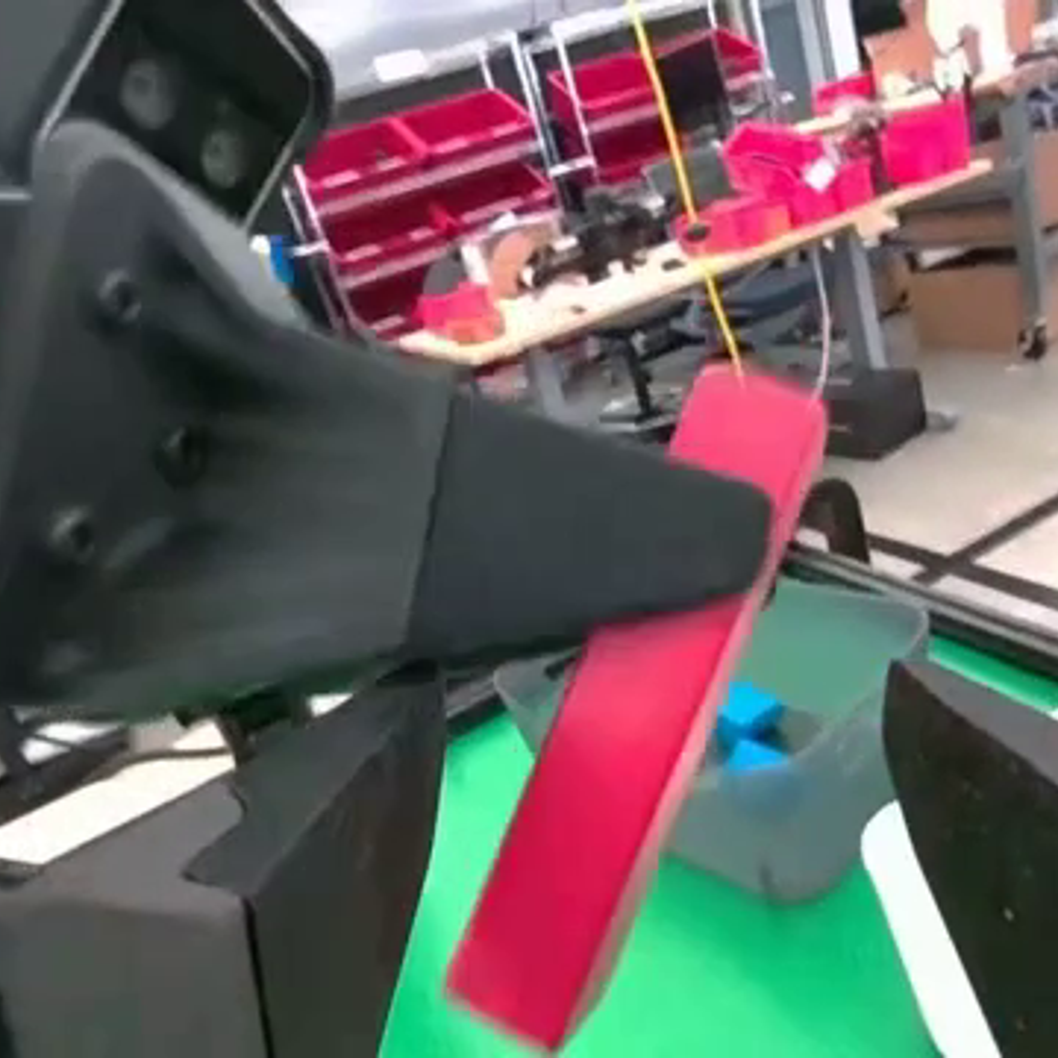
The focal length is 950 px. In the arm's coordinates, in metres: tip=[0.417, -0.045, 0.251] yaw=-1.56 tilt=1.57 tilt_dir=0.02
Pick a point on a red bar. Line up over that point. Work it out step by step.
Red bar: at (636, 733)
Spot straight below the gripper: (661, 697)
Offset right in the image ≈ -0.003 m
Offset up in the image ≈ -0.005 m
Image right, in the arm's axes = (cos(yaw), sin(yaw)) = (cos(-1.56), sin(-1.56)) = (0.011, -1.000)
Image up, in the arm's axes = (-sin(yaw), cos(yaw)) = (1.000, 0.011)
Move = offset right * image right + offset up * image up = -0.003 * (0.011, -1.000) + (-0.005) * (1.000, 0.011) = (-0.005, 0.003) m
Target = tip + move = (0.417, -0.045) + (-0.005, 0.003) = (0.412, -0.042) m
Length of the move = sqrt((-0.005)^2 + 0.003^2) = 0.006 m
Lined up to begin with (within 0.02 m)? 0.006 < 0.02, so yes
